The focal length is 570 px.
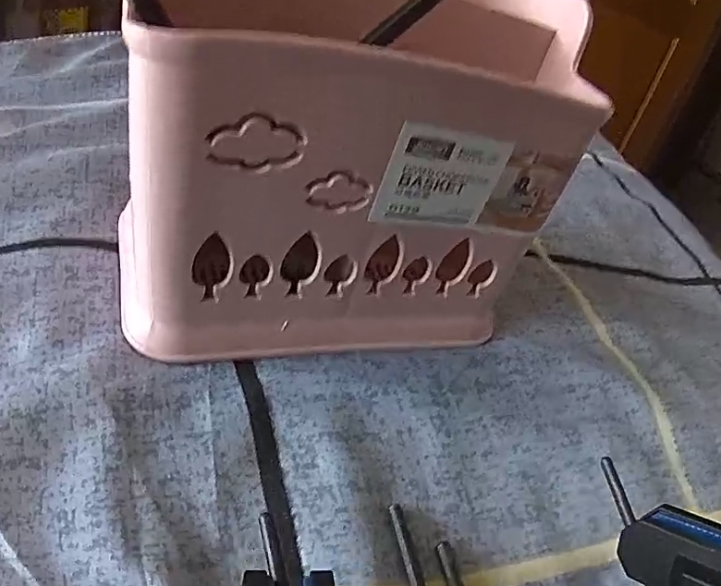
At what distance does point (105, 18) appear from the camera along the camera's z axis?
121.7 cm

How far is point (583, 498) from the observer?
181 millimetres

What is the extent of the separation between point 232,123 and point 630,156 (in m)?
1.892

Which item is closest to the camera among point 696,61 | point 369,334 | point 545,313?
point 369,334

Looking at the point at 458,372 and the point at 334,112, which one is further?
the point at 458,372

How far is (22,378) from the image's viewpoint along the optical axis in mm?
156

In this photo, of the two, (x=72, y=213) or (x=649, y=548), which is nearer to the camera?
(x=649, y=548)

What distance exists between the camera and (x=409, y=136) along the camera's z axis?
0.155 metres

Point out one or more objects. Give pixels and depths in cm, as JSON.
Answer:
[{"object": "pink utensil basket", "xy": [344, 201], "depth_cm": 16.7}, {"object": "black chopstick", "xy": [271, 543], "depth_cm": 14.0}]

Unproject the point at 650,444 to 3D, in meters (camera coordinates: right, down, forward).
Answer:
(0.124, 0.055, 0.212)

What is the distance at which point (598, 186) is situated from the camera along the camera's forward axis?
40.6 cm

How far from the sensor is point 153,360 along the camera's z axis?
17.7cm

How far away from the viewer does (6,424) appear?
14.2 cm

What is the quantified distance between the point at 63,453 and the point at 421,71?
0.469 ft

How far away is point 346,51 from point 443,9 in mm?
66

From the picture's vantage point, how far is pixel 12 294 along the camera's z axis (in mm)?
181

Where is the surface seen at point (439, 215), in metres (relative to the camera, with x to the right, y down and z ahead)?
(0.025, -0.025, 0.181)

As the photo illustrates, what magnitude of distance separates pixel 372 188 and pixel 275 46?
54 millimetres
